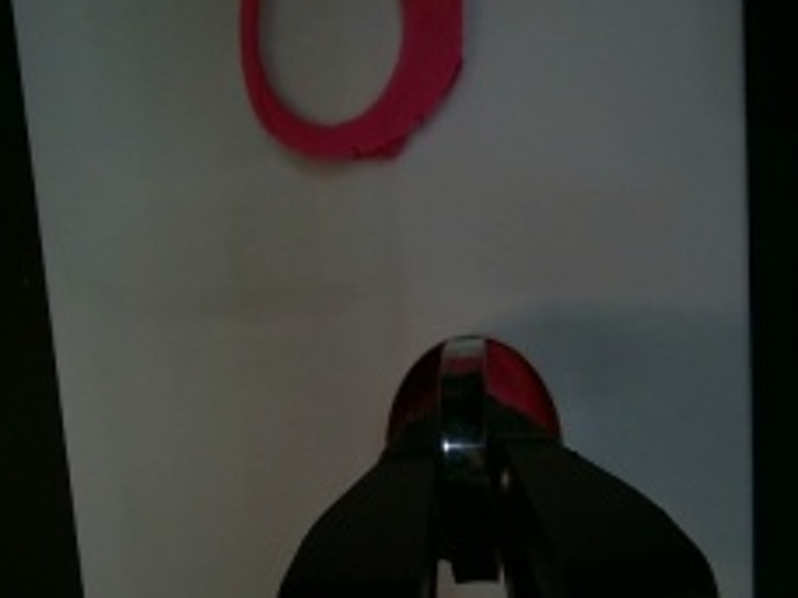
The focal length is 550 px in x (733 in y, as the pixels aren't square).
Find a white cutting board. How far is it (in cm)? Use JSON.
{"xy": [236, 319], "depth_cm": 21.6}
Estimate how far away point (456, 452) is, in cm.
11.1
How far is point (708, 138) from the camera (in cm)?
19.1
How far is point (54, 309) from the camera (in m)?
0.22
